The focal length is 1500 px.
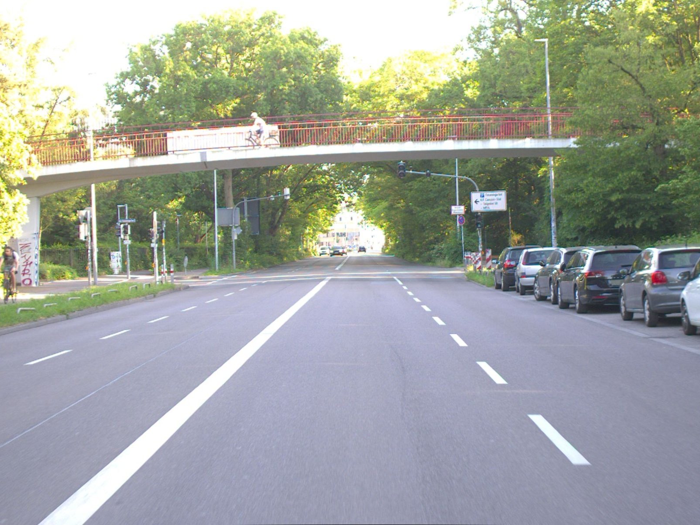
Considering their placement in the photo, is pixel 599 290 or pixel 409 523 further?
pixel 599 290

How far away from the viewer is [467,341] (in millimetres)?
23082

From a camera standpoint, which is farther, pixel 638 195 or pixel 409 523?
pixel 638 195

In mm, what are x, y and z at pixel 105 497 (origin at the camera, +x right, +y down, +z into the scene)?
(-1465, 1399, 9005)

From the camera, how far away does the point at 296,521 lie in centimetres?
823

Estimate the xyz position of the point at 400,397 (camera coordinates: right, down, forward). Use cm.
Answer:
(50, 133, 1486)

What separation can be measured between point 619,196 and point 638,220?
3.76 ft

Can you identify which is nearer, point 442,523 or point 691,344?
point 442,523

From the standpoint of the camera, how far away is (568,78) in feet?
251

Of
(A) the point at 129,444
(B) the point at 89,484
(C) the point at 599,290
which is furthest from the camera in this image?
(C) the point at 599,290

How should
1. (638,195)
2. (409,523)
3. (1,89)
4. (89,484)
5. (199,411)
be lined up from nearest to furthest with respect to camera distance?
1. (409,523)
2. (89,484)
3. (199,411)
4. (1,89)
5. (638,195)

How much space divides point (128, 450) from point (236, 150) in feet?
173

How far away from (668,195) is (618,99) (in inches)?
153

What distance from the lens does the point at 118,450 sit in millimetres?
11160

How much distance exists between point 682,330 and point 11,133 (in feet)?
103

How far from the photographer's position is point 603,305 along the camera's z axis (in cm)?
3320

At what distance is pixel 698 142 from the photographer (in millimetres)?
54117

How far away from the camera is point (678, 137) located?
53.4m

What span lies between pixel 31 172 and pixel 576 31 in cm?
3038

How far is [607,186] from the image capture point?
54.2m

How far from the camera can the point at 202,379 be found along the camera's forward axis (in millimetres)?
16723

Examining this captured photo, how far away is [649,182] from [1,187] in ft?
79.7

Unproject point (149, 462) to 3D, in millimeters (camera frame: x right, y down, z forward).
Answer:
(-1393, 1384, 10450)
